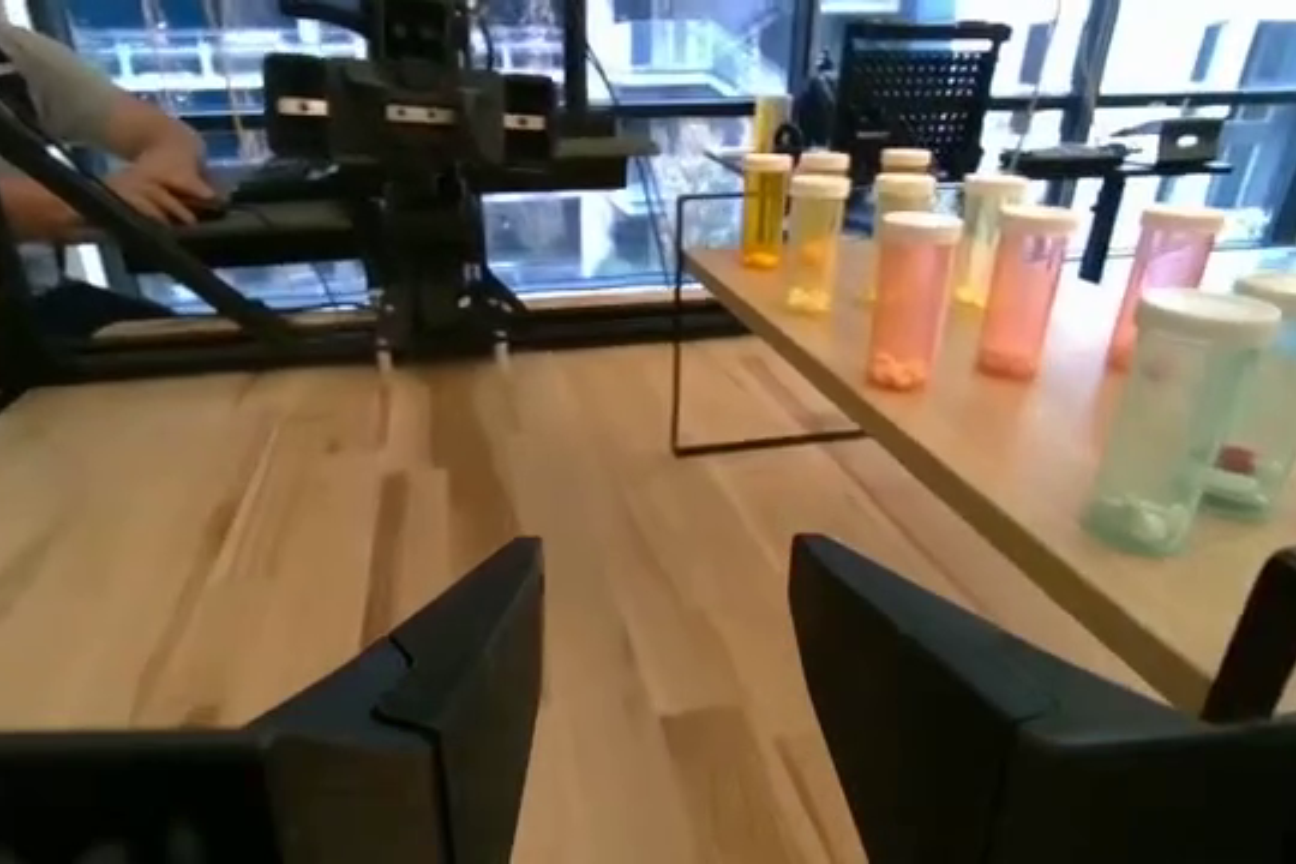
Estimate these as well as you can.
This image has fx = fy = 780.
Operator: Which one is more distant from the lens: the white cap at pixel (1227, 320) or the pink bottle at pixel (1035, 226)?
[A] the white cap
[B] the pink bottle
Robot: [B] the pink bottle
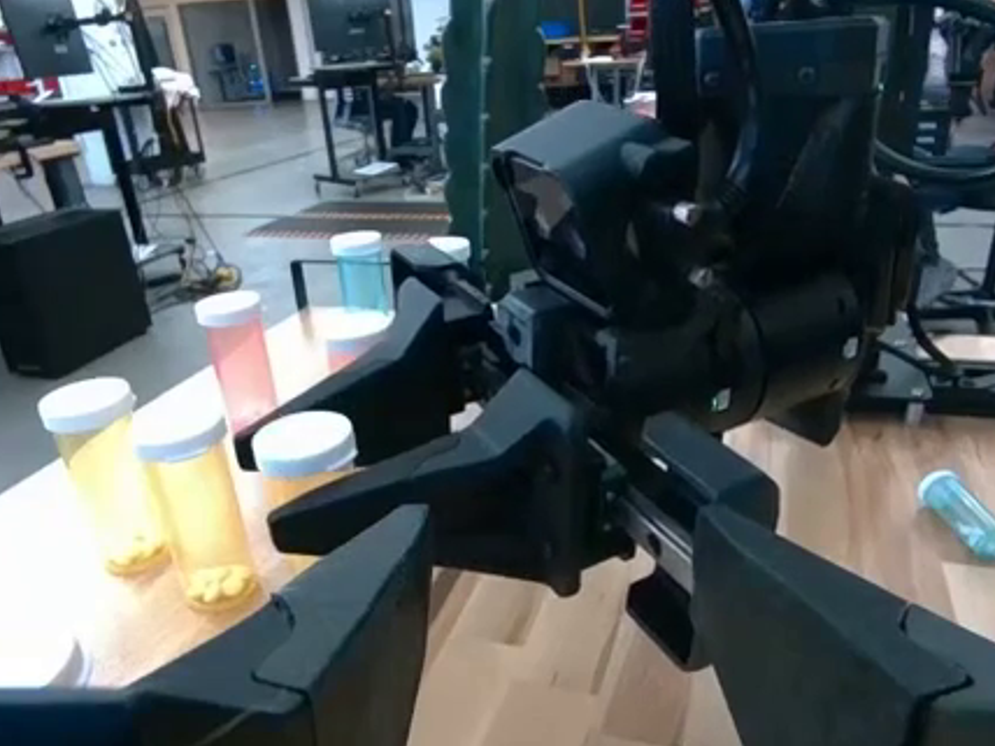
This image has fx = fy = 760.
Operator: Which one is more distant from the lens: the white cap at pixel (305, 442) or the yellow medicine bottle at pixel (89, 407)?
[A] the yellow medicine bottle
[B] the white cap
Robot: [A] the yellow medicine bottle
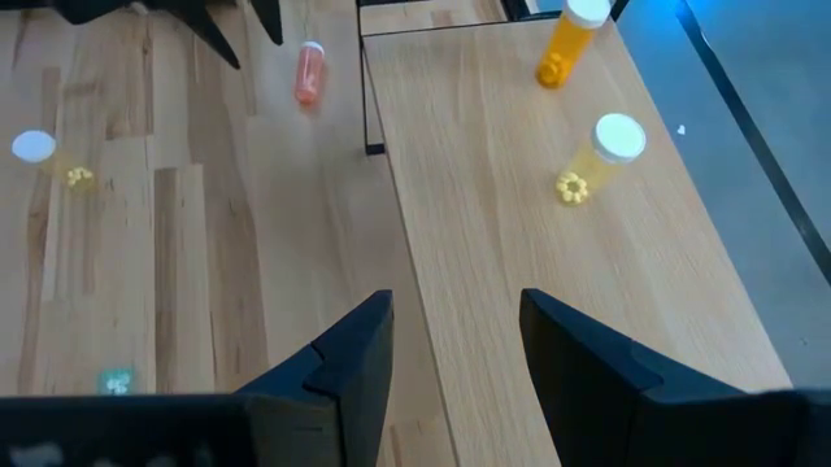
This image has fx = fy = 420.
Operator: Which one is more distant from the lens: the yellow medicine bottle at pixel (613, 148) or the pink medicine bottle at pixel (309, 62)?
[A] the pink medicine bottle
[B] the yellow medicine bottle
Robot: [A] the pink medicine bottle
